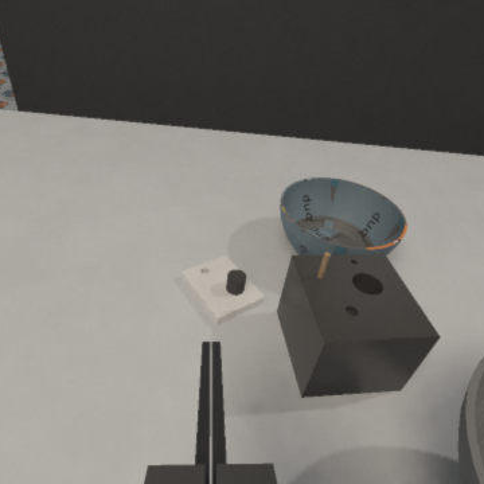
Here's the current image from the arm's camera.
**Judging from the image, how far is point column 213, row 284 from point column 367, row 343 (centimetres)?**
14 centimetres

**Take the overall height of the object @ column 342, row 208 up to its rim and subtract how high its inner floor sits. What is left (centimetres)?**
5 centimetres

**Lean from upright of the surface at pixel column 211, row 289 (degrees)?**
90 deg

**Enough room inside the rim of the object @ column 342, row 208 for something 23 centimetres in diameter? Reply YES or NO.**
NO

